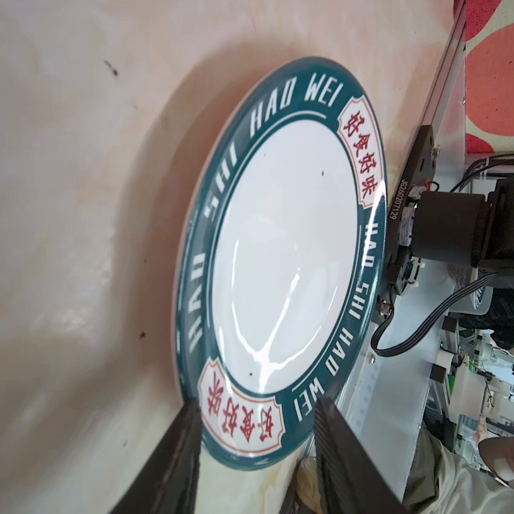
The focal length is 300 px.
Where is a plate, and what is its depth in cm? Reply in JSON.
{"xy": [282, 244], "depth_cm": 14.1}
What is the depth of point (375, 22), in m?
0.199
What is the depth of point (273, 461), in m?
0.145
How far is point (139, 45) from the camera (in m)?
0.084
